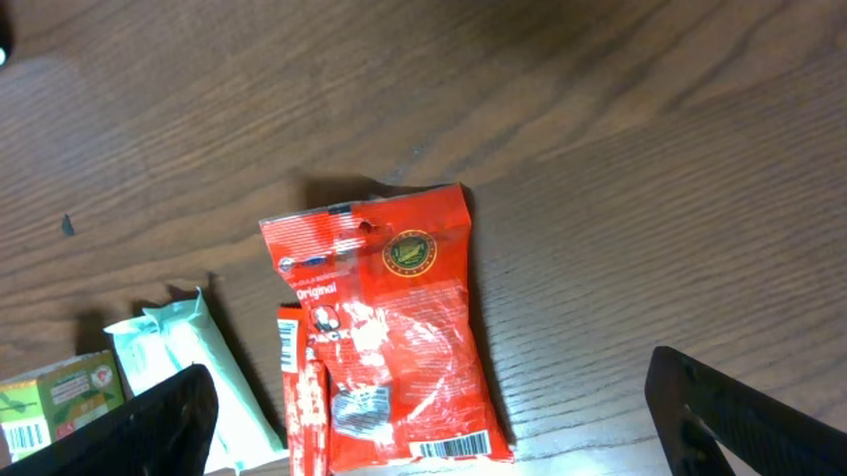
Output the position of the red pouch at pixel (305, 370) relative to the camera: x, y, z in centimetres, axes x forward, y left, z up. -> (27.0, 7.2, -8.5)
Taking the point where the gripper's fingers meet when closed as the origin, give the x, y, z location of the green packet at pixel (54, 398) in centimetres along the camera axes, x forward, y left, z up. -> (17.8, 23.4, -6.9)
